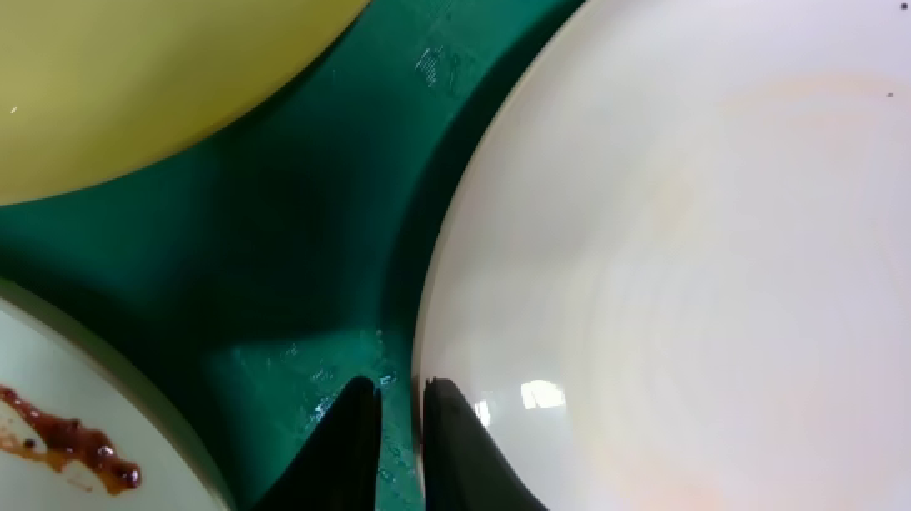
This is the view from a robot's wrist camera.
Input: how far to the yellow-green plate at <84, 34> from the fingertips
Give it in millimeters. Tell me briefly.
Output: Roughly 87 mm.
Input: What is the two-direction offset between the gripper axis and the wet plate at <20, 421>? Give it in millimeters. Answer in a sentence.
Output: The offset is 74 mm left and 11 mm down.
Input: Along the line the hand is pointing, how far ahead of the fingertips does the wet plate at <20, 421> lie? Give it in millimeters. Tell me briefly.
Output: Close to 6 mm.
